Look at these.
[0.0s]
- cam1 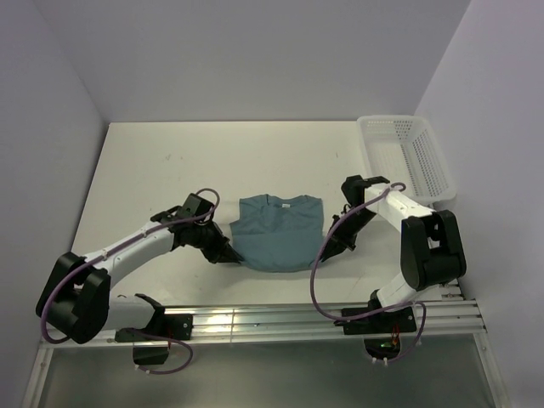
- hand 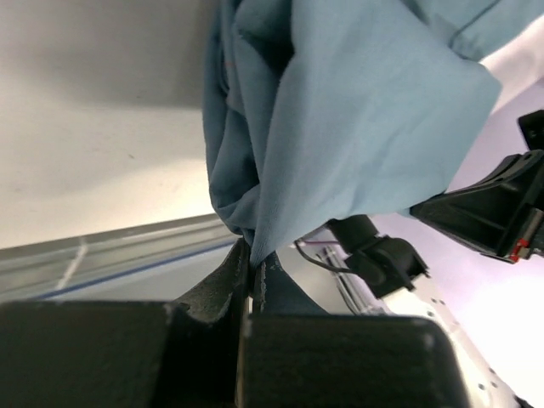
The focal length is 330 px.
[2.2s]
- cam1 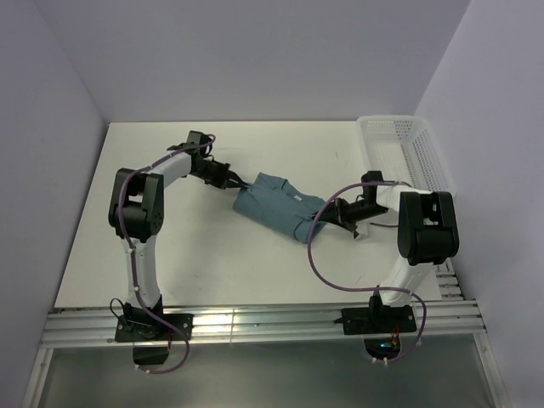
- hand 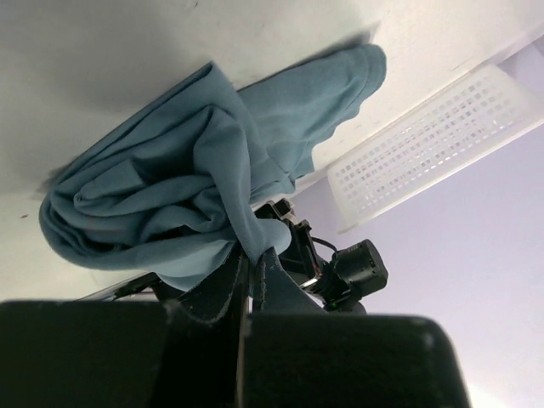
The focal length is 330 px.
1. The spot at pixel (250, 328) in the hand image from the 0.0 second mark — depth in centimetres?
It's roughly 3.2 centimetres from the lens.
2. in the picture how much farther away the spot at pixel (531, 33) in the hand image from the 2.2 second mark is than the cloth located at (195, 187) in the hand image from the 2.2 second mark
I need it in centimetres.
It's 30.5 centimetres farther away.
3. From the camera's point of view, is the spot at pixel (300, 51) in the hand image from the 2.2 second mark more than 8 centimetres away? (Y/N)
Y
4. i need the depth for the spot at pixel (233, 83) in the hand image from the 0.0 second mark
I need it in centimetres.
12.9 centimetres or so.
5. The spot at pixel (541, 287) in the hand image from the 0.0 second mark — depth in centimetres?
Its depth is about 61.3 centimetres.
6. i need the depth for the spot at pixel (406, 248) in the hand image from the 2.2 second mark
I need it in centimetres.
About 73.5 centimetres.
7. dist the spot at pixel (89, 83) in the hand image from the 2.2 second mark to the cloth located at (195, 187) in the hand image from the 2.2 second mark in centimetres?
I get 5.9 centimetres.
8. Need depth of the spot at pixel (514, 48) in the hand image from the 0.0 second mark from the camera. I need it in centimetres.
That's 34.1 centimetres.
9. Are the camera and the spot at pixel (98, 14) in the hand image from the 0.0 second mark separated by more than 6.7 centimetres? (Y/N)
Y
